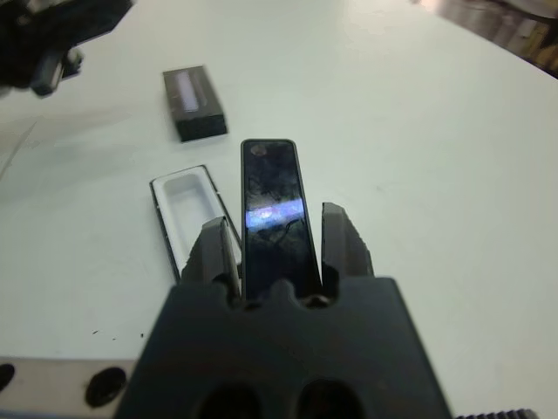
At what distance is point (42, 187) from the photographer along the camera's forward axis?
0.797 feet

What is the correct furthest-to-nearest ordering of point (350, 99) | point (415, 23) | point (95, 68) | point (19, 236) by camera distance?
point (415, 23) > point (95, 68) > point (350, 99) > point (19, 236)

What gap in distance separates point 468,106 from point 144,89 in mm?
424

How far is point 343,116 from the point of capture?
31.2 centimetres

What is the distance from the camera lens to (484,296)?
18.8 centimetres

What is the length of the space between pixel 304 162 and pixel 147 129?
0.608 ft

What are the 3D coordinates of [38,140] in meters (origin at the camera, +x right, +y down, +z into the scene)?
(-0.281, -0.094, 0.285)

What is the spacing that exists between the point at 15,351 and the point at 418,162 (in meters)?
0.362

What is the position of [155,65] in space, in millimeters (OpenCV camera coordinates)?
(-198, -236, 384)

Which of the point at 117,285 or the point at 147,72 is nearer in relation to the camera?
the point at 117,285

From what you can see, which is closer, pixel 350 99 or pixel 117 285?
pixel 117 285

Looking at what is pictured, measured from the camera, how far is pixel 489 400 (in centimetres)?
15.2

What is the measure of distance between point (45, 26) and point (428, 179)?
1.162 feet

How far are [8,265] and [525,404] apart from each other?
375mm

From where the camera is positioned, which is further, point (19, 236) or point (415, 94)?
point (415, 94)

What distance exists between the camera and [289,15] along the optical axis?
1.667ft

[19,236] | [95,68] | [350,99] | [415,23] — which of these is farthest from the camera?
[415,23]

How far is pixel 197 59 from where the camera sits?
0.397 m

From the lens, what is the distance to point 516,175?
0.846 ft

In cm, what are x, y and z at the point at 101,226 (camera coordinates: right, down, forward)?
(-15.8, 0.2, 21.8)

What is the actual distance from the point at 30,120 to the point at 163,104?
6.36 inches

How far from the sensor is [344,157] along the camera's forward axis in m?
0.271

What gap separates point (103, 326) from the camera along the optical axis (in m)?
0.173
